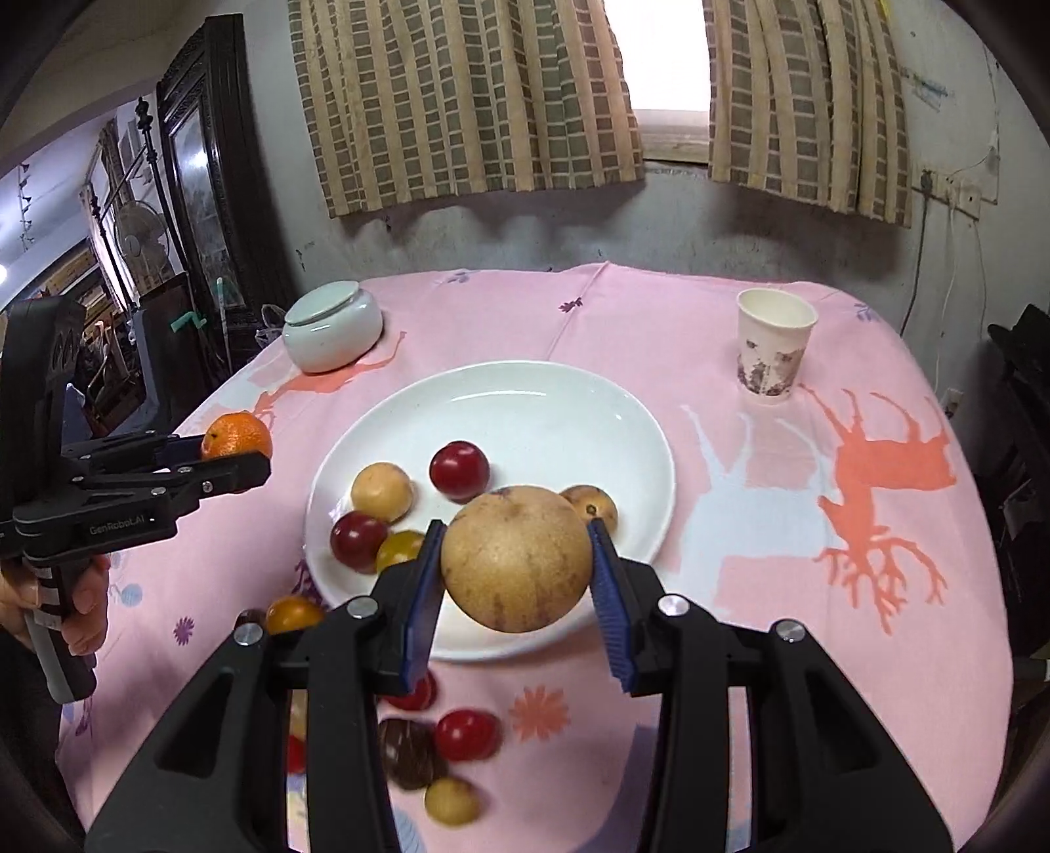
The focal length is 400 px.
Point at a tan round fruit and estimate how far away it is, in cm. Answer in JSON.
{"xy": [516, 549], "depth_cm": 9.3}
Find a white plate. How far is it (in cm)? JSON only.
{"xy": [548, 424], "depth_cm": 32.2}
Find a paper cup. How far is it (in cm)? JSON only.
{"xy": [767, 336], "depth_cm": 26.3}
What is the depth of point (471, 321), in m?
0.483
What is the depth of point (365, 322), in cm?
46.9
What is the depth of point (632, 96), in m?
0.675
